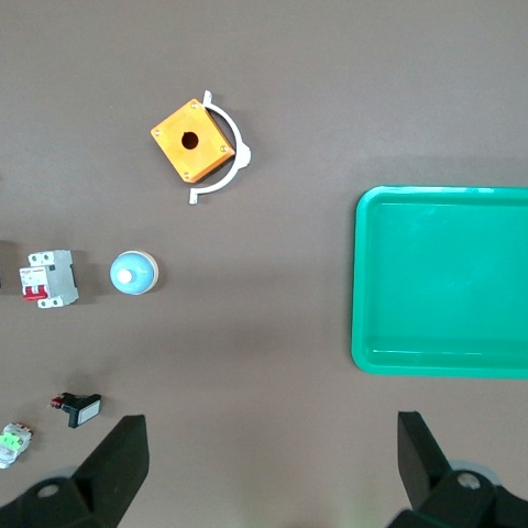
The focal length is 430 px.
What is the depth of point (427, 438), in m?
0.129
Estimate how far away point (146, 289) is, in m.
0.605
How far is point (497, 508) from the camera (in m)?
0.098
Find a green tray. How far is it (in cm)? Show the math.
Position in the image: (365, 275)
Endpoints: (477, 377), (482, 187)
Size in pixels = sqrt((482 - 477)**2 + (377 - 187)**2) = 190 px
Real size ~ 26.3 cm
Distance = focal length * real size / size in pixels = 430 * 26.3 / 190 = 59.5 cm
